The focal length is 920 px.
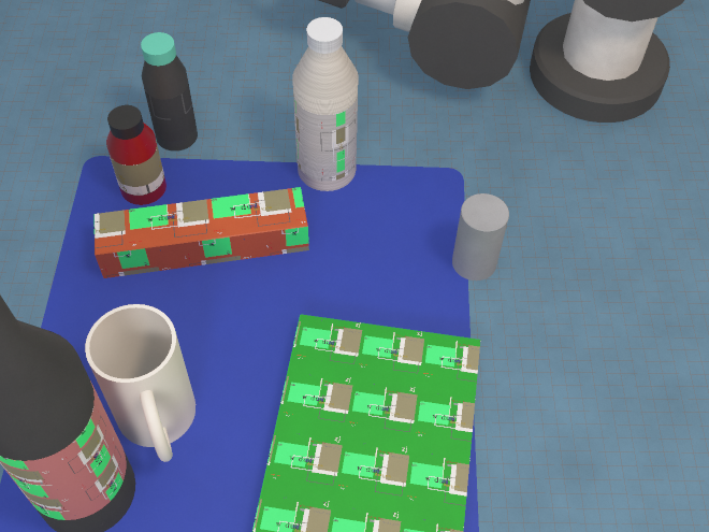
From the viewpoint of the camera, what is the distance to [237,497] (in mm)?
724

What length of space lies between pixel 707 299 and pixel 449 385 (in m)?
0.260

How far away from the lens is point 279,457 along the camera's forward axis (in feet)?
2.381

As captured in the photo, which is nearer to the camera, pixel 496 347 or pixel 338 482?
pixel 338 482

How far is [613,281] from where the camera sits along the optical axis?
0.846 metres

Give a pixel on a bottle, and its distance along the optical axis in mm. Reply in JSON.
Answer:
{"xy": [168, 94], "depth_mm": 863}

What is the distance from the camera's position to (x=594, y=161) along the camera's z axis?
92.7 cm

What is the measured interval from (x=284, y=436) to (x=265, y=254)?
189mm

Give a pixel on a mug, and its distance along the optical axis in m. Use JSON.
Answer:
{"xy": [136, 354], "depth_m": 0.743}

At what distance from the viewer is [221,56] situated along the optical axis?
3.300 feet

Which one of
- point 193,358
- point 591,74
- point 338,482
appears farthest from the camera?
point 591,74

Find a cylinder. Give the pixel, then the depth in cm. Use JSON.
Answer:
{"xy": [479, 236], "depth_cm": 78.8}

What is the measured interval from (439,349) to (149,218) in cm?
28.5

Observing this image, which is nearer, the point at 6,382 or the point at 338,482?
the point at 6,382

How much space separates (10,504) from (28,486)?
116 millimetres

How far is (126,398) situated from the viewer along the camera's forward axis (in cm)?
67.4

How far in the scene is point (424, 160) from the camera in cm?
92.5

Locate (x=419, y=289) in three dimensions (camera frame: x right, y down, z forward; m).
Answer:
(0.059, 0.021, 0.837)

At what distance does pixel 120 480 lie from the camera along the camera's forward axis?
68.3 cm

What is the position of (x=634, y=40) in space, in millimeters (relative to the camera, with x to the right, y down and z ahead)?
(273, -220, 903)
